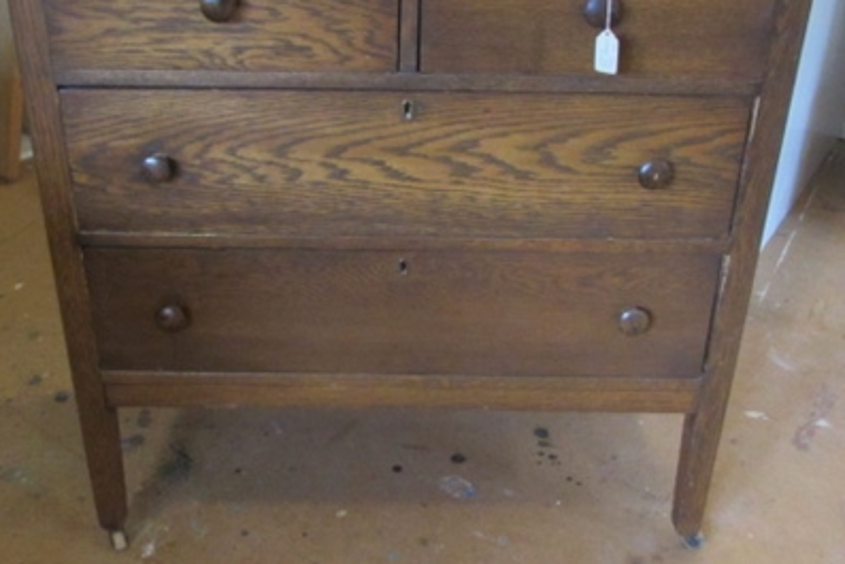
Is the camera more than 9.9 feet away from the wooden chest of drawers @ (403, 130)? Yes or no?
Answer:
No
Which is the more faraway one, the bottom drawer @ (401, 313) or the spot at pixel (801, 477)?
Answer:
spot at pixel (801, 477)
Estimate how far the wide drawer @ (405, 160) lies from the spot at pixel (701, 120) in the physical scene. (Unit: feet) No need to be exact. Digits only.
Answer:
1
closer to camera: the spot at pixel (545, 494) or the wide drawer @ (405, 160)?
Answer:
wide drawer @ (405, 160)
